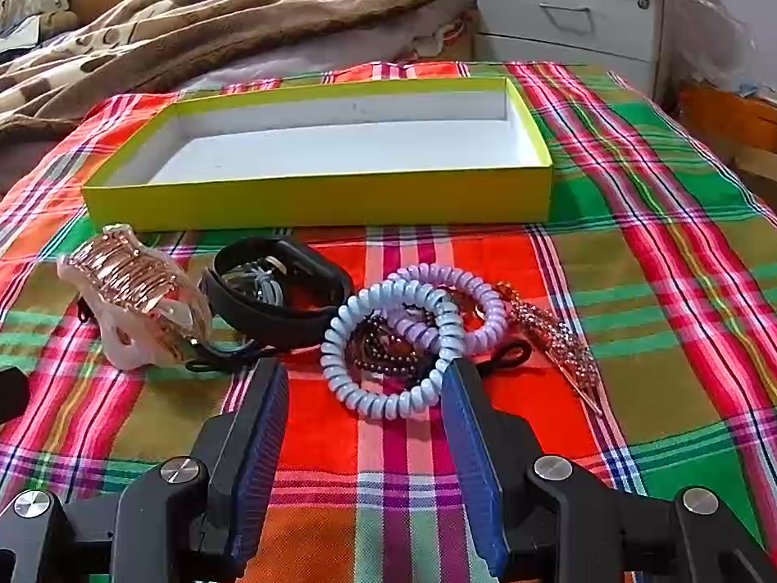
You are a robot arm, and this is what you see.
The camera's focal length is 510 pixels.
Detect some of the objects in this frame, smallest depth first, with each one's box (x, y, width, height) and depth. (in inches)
1. rose gold hair clip: [57, 224, 154, 147]; 7.1 in
2. purple coil hair tie: [387, 262, 121, 95]; 7.2 in
3. light blue coil hair tie: [320, 279, 146, 141]; 7.5 in
4. yellow-green shallow box: [83, 77, 469, 153]; 13.3 in

